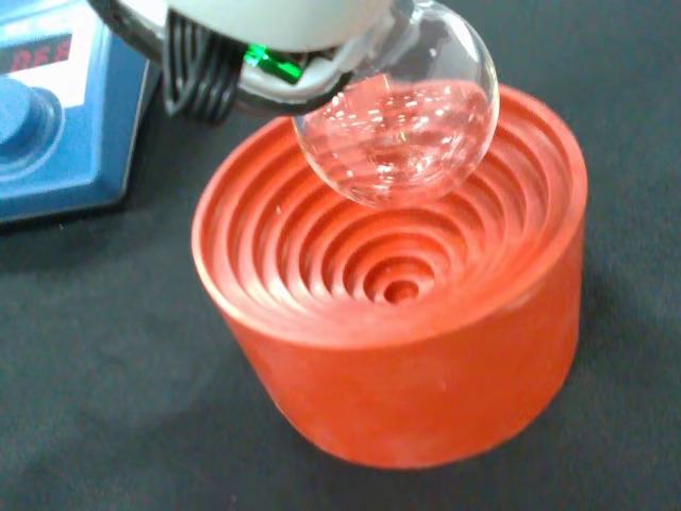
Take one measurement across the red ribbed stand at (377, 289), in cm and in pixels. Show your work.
True size: about 7.9 cm
Edge pixels: (221, 312), (581, 260)
Size in pixels = sqrt((581 - 221)^2 + (312 - 260)^2) = 364 px
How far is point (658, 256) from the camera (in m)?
0.187
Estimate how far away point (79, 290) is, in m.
0.231
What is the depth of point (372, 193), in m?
0.148
